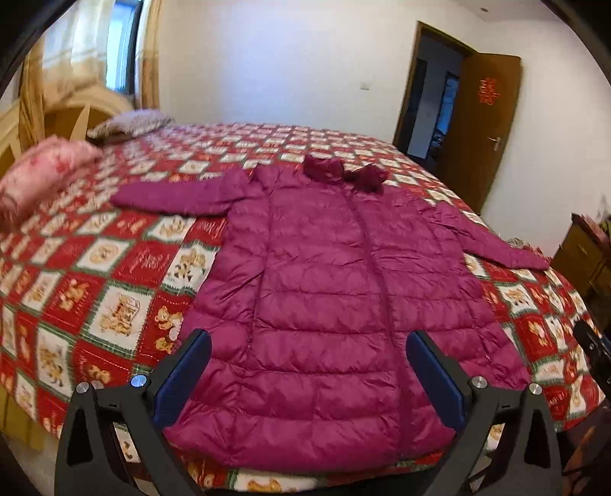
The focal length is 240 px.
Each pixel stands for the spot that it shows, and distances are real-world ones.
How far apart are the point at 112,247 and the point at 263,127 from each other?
122.8 centimetres

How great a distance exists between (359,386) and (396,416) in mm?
51

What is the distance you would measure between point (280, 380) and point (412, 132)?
4651 millimetres

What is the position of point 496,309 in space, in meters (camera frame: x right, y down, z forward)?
(0.321, 0.080, 0.299)

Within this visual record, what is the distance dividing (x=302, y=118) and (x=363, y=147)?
1.400m

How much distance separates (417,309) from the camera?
0.274 metres

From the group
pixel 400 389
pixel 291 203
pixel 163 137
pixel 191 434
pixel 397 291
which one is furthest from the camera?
pixel 163 137

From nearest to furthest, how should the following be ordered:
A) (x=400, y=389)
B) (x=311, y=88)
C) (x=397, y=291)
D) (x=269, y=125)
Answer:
(x=400, y=389) < (x=397, y=291) < (x=269, y=125) < (x=311, y=88)

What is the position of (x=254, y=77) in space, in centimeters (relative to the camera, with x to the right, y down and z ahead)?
(-52.6, -181.3, 173.3)

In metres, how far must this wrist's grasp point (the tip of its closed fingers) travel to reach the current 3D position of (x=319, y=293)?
0.145

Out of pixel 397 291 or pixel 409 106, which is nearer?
pixel 397 291

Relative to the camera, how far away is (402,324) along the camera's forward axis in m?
0.257

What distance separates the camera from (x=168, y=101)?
1614 millimetres

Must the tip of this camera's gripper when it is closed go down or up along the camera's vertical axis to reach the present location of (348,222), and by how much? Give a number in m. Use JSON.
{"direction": "up", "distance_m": 0.103}

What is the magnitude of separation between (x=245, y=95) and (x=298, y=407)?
251.3 cm

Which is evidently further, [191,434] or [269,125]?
[269,125]

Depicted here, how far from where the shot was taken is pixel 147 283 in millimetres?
251

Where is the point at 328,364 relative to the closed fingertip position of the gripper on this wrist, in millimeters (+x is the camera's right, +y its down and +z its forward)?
(20, 65, 86)

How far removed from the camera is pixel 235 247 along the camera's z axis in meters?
0.307

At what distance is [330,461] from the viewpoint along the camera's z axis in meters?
0.149

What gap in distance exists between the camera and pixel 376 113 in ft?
6.739

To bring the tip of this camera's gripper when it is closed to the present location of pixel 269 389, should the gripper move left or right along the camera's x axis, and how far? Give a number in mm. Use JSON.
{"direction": "left", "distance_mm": 36}

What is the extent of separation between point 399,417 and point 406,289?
16.9cm

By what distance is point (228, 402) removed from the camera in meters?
0.179

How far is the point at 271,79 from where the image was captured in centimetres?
176.7

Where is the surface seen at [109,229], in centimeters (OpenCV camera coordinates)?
(-36.5, -6.1, 31.4)

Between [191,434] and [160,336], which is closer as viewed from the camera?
[191,434]
